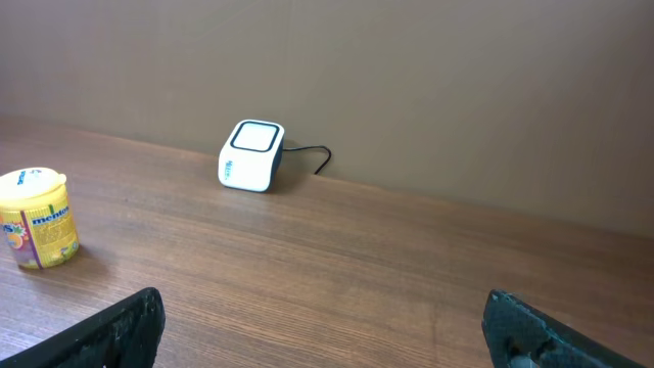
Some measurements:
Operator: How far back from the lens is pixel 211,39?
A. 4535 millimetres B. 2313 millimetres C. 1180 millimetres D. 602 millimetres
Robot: D
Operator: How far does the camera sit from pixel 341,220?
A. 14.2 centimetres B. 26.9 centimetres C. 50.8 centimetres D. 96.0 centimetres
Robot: C
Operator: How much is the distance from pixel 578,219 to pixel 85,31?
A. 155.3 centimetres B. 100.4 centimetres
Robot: B
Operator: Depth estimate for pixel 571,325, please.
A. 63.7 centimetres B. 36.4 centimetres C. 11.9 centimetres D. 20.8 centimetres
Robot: B
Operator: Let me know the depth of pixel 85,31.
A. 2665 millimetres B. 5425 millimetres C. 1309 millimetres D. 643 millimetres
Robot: D
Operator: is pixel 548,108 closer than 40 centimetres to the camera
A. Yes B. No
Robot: B
